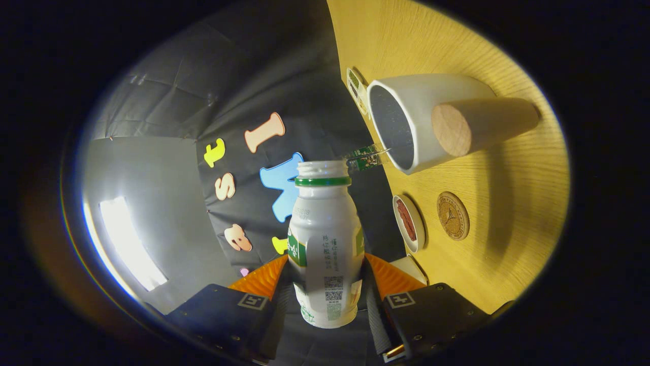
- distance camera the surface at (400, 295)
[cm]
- 6.3 centimeters
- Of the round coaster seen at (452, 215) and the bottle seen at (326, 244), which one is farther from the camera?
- the round coaster
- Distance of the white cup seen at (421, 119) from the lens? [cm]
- 8.2 centimeters
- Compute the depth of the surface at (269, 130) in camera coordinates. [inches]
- 32.1 inches
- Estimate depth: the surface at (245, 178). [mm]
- 883 millimeters
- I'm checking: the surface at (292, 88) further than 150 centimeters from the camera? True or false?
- false
